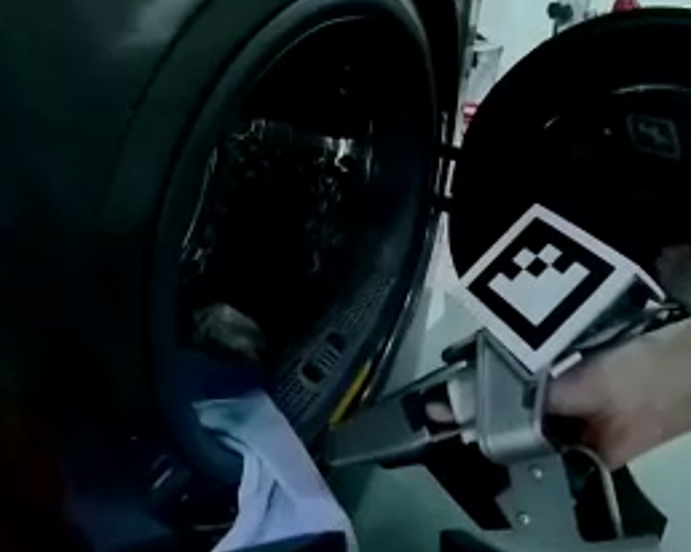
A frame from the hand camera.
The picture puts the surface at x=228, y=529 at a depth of 9.4 in.
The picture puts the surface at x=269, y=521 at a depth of 9.7 in.
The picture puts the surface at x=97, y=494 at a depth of 6.0 in.
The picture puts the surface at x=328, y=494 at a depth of 10.7 in.
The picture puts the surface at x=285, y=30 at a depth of 6.6 in.
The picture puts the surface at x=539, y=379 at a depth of 5.9 in.
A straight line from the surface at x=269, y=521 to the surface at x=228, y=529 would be 1.1 in long.
